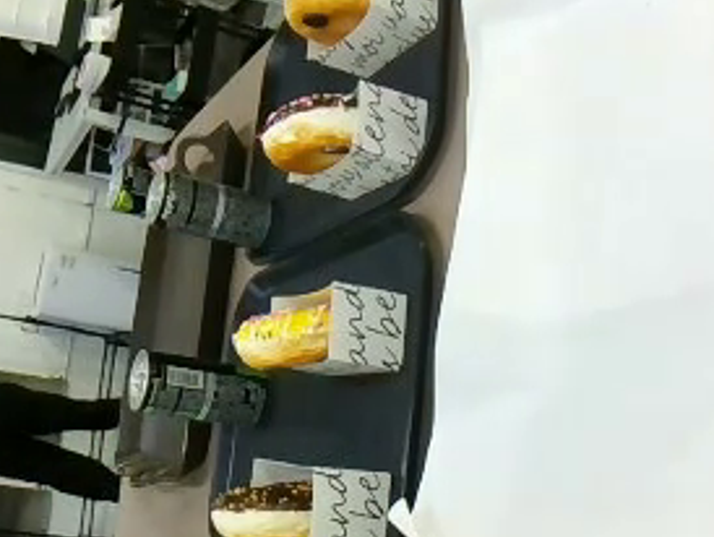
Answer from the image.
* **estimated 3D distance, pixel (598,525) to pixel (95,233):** 394.4 cm
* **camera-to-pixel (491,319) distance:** 48.3 cm
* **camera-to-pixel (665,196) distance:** 39.0 cm
